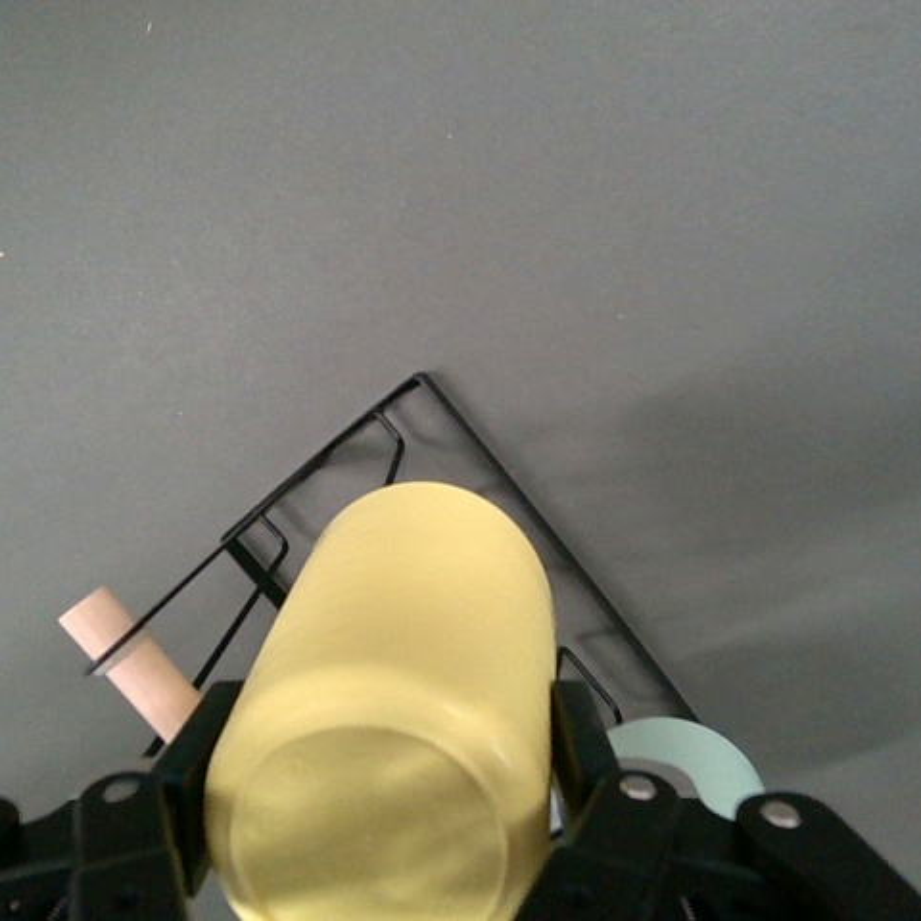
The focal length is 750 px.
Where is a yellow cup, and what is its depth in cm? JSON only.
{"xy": [378, 781], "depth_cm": 11.2}
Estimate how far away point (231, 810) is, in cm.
11.8
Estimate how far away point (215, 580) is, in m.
0.38
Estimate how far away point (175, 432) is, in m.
0.36
